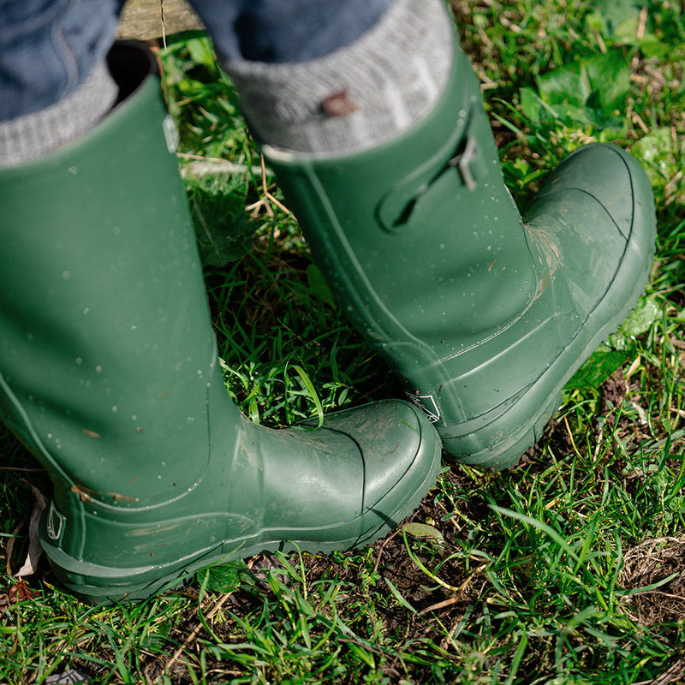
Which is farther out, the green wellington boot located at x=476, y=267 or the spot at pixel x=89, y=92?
the green wellington boot located at x=476, y=267

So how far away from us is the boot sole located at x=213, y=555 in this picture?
30.5 in

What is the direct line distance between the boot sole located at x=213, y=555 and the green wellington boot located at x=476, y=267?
11.0 in

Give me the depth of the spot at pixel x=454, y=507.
32.4 in

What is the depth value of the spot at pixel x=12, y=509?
33.2 in

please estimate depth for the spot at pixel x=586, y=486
32.2 in

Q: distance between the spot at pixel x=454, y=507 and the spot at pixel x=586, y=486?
4.0 in

